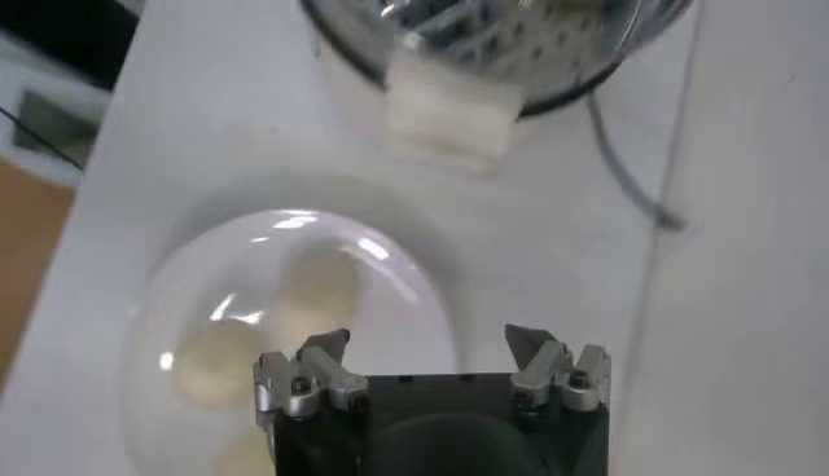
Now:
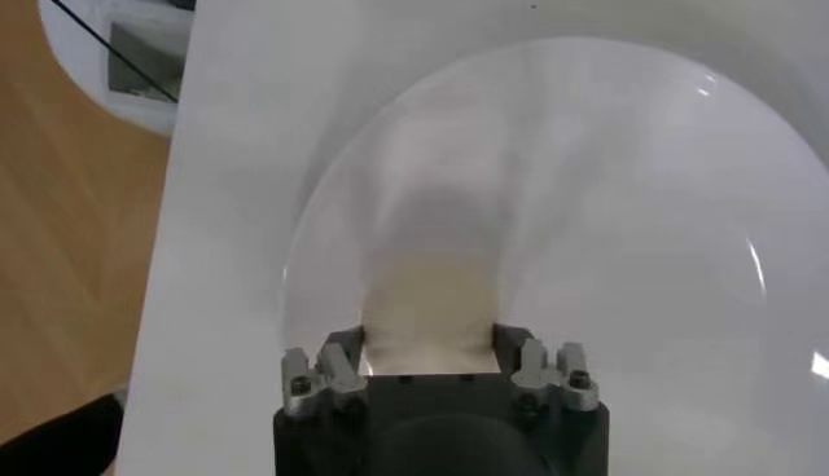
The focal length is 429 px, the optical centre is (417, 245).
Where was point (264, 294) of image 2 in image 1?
[110, 343]
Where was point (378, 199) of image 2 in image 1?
[190, 289]
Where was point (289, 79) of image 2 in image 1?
[145, 209]
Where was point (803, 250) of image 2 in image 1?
[432, 334]
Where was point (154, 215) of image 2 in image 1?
[40, 257]
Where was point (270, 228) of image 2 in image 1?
[120, 300]
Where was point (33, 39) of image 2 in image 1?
out of view
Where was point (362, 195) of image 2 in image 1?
[179, 286]
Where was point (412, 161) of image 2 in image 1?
[213, 268]
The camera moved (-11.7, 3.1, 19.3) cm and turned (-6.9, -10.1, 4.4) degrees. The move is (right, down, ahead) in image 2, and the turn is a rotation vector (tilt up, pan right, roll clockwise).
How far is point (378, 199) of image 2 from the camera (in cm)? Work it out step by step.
In image 1: (190, 289)
Lens distortion: small
Corrected for the turn = (190, 289) rotated by (6.9, 10.1, -4.4) degrees = (282, 249)
Shift in x = 282 − 378 = -96 px
Pixels from centre = 282 − 417 = -135 px
Depth = (focal length × move right − pixels from centre × move ahead) ÷ shift = (429 × (-11.7) − (-135) × 19.3) ÷ (-96) = (-5019.3 − (-2605.5)) ÷ (-96) = -2413.8 ÷ (-96) = 25.1 cm
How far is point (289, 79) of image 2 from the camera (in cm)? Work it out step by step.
In image 1: (145, 209)
Lens distortion: small
Corrected for the turn = (145, 209) rotated by (6.9, 10.1, -4.4) degrees = (235, 179)
Shift in y = 179 − 79 = 100 px
Pixels from centre = 179 − 245 = -66 px
Depth = (focal length × move down − pixels from centre × move ahead) ÷ shift = (429 × 3.1 − (-66) × 19.3) ÷ 100 = (1329.9 − (-1273.8)) ÷ 100 = 2603.7 ÷ 100 = 26.0 cm
